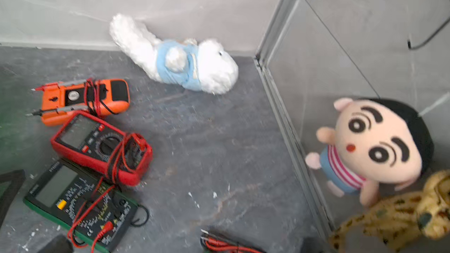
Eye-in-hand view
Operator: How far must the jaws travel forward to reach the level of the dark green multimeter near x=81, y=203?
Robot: 21.0 centimetres
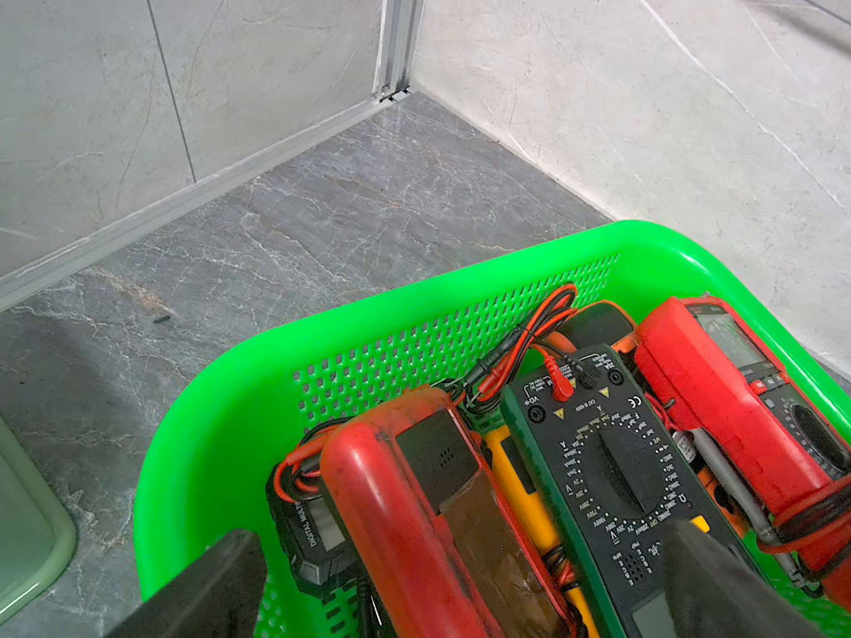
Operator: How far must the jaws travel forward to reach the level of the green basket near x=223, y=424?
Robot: 7.9 centimetres
